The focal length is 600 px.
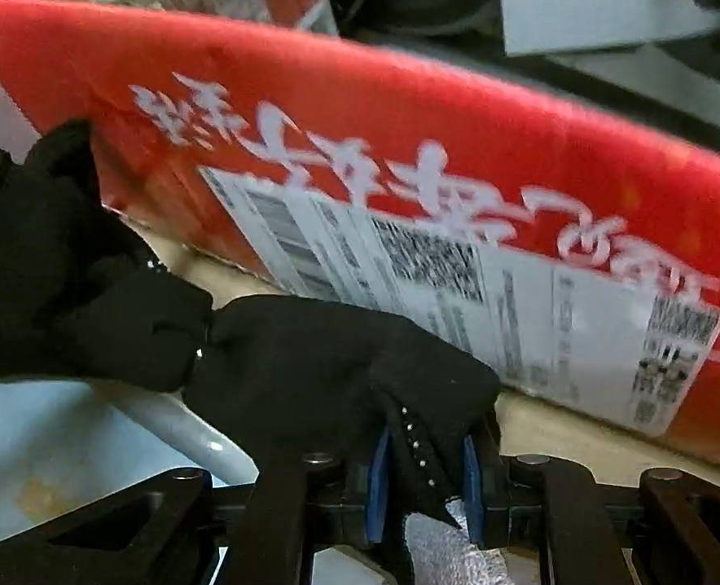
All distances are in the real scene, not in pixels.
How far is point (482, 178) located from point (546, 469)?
0.165 ft

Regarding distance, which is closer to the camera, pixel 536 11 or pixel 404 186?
pixel 404 186

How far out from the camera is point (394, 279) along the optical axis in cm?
15.3

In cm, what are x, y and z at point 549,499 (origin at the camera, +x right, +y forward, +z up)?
(2.7, 8.2, -3.0)

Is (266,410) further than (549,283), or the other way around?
(266,410)

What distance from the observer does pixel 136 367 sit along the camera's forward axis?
6.13 inches

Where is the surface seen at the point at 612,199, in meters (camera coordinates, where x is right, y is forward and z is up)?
(0.040, 0.090, 0.015)

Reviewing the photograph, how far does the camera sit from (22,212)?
5.53 inches

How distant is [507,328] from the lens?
14.5 centimetres

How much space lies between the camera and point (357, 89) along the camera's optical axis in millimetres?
99

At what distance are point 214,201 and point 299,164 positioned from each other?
49 millimetres

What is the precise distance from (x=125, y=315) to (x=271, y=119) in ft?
0.226

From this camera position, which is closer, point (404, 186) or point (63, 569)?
point (63, 569)

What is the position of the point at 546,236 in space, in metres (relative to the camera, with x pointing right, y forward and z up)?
(0.034, 0.107, 0.010)

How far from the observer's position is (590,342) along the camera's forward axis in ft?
0.430

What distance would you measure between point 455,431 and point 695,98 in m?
0.860

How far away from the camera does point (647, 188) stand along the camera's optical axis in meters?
0.084

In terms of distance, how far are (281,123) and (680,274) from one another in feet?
0.266

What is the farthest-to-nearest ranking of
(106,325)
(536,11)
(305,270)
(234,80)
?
(536,11) > (305,270) > (106,325) > (234,80)

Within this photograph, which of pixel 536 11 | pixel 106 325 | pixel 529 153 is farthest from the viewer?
pixel 536 11

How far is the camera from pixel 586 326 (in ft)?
0.412

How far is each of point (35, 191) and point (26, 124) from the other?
0.244 ft

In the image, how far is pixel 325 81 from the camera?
101 millimetres
